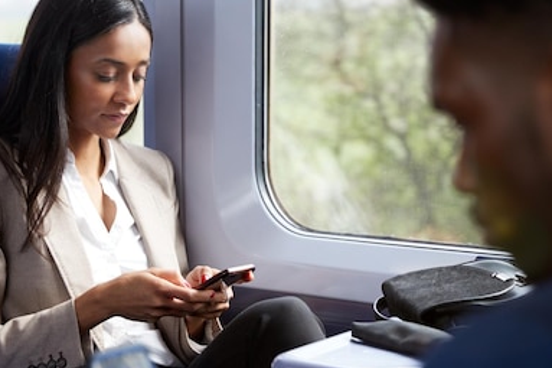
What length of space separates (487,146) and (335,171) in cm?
186

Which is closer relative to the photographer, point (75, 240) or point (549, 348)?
point (549, 348)

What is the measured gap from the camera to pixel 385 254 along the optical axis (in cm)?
267

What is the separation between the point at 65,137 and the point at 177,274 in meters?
0.37

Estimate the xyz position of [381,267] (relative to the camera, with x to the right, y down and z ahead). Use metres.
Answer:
(0.23, 0.19, 2.66)

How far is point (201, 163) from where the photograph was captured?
2.87 metres

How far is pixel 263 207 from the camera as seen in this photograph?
9.27 ft

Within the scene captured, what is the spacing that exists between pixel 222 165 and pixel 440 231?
0.56 meters

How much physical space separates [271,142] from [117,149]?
374 millimetres

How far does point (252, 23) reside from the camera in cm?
279

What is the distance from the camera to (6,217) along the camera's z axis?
2.38m

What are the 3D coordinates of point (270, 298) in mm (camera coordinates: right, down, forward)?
(-14, 271, 2832)

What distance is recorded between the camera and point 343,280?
2.69m

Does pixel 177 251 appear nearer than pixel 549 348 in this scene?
No

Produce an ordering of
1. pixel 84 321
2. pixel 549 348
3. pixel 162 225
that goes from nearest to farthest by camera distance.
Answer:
pixel 549 348 → pixel 84 321 → pixel 162 225

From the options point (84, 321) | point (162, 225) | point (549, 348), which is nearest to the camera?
point (549, 348)

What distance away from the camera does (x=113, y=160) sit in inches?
105

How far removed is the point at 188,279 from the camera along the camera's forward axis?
8.23ft

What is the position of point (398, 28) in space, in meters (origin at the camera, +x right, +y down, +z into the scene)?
(0.27, -0.34, 2.57)

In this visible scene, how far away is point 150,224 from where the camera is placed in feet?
8.77

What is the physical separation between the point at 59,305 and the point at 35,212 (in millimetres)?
196

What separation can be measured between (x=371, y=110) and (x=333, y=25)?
0.21 meters
